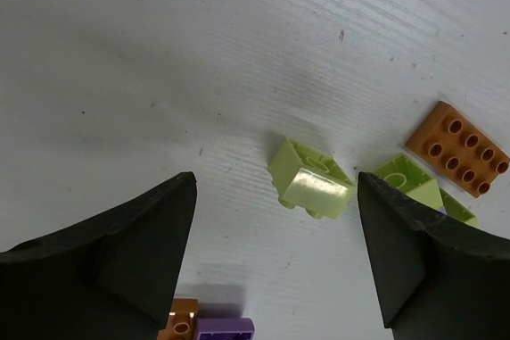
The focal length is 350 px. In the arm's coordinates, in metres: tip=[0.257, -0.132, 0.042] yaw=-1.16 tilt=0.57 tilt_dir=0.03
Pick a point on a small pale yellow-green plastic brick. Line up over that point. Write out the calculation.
Small pale yellow-green plastic brick: pixel (309, 181)
Spot straight below the gripper: (261, 151)
Error right in the image ≈ 0.016 m
Error up in the image ≈ -0.004 m
Image right, in the arm's axes = (cos(yaw), sin(yaw)) = (cos(-1.16), sin(-1.16)) = (0.399, -0.917)
Image up, in the arm's axes = (-sin(yaw), cos(yaw)) = (0.917, 0.399)
Move = error right × image right + error up × image up = 0.016 × (0.399, -0.917) + (-0.004) × (0.917, 0.399) = (0.003, -0.016) m
Goal = tip + move = (0.257, -0.132) + (0.003, -0.016) = (0.260, -0.148) m
Length of the move = √(0.003² + (-0.016)²) = 0.016 m
Lined up before the move (within 0.02 m)? 0.016 < 0.02, so yes
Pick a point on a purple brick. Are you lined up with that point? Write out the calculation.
Purple brick: pixel (217, 333)
Spot straight below the gripper: (261, 151)
Error right in the image ≈ -0.032 m
Error up in the image ≈ -0.098 m
Image right, in the arm's axes = (cos(yaw), sin(yaw)) = (cos(-1.16), sin(-1.16)) = (0.399, -0.917)
Image up, in the arm's axes = (-sin(yaw), cos(yaw)) = (0.917, 0.399)
Move = error right × image right + error up × image up = -0.032 × (0.399, -0.917) + (-0.098) × (0.917, 0.399) = (-0.103, -0.010) m
Goal = tip + move = (0.257, -0.132) + (-0.103, -0.010) = (0.154, -0.142) m
Length of the move = √((-0.103)² + (-0.010)²) = 0.103 m
Lined up (within 0.02 m)? 0.103 ≥ 0.02, so no
